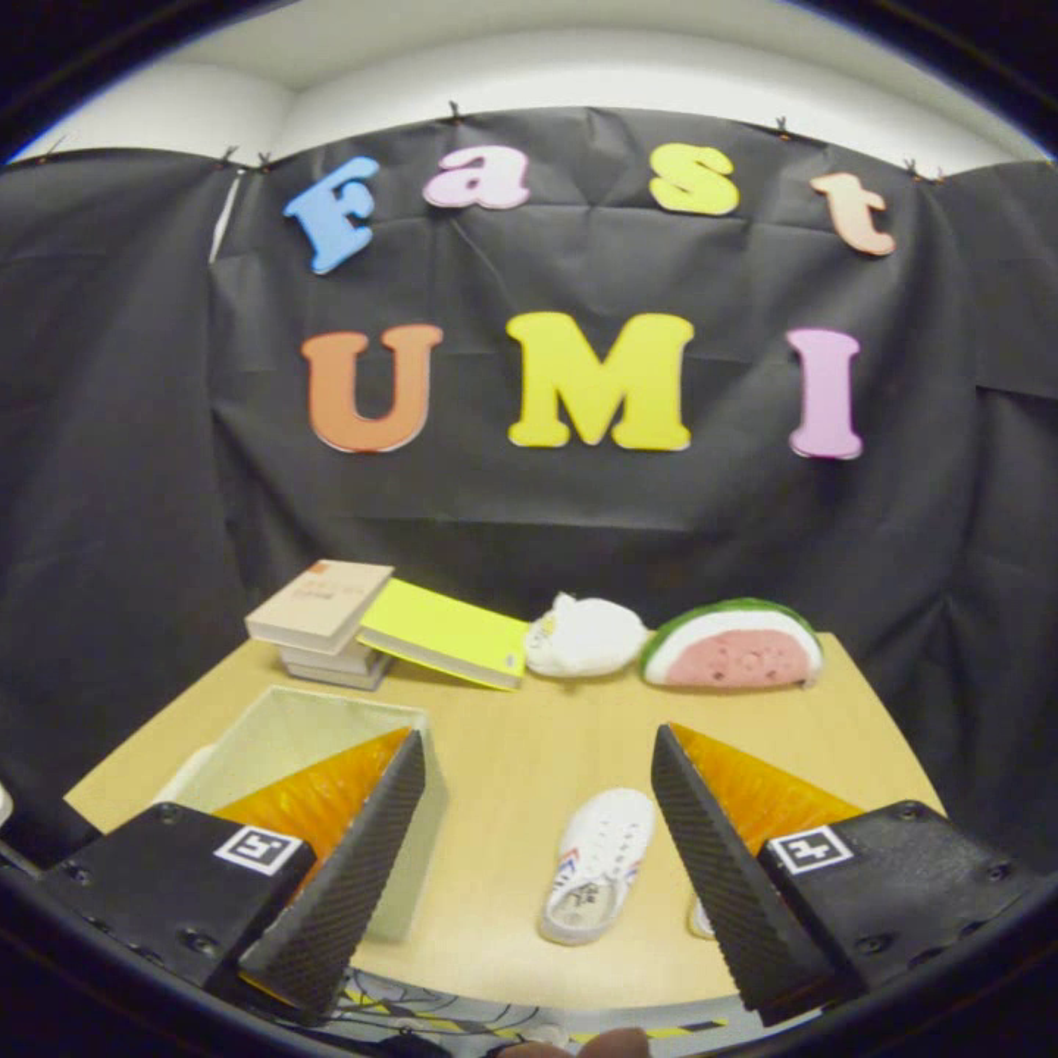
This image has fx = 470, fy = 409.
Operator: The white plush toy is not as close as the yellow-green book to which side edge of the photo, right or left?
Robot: Left.
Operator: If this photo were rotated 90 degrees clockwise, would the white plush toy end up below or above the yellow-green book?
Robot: Below.
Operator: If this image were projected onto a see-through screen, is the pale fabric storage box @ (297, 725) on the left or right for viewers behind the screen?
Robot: Right.
